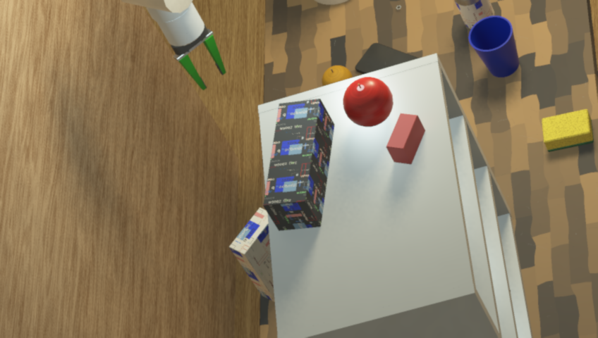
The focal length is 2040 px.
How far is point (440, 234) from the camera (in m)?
3.111
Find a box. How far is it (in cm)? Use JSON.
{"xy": [299, 165], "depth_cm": 319.1}
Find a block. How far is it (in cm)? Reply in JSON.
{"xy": [405, 139], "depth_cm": 318.6}
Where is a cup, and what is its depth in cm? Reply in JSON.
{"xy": [495, 45], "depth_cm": 387.4}
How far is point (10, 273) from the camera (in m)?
3.443
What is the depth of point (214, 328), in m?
4.375
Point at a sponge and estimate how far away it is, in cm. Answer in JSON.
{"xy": [568, 130], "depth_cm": 369.2}
